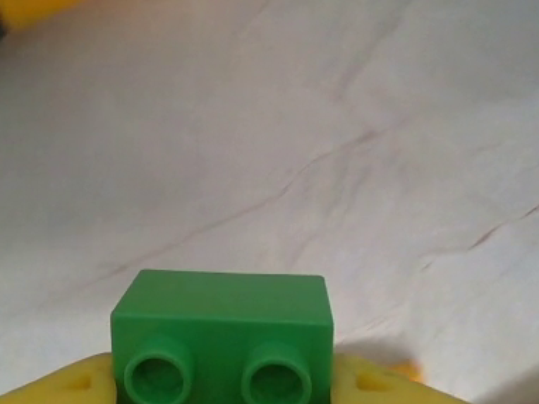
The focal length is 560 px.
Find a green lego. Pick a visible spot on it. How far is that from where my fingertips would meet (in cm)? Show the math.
Where the fingertips would meet: at (225, 389), depth ≈ 9.3 cm
Green lego: at (223, 355), depth ≈ 7.3 cm
Forward = object depth - fingertip depth = 7.3 - 9.3 = -2.0 cm
Right of the fingertips ≈ 0.0 cm
Down from the fingertips ≈ -1.2 cm
Straight-line distance = √(forward² + right² + down²) = √((-2.0)² + 0.0² + (-1.2)²) = 2.3 cm
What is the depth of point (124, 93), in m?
0.186
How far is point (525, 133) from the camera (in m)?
0.197
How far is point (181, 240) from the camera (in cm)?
18.5
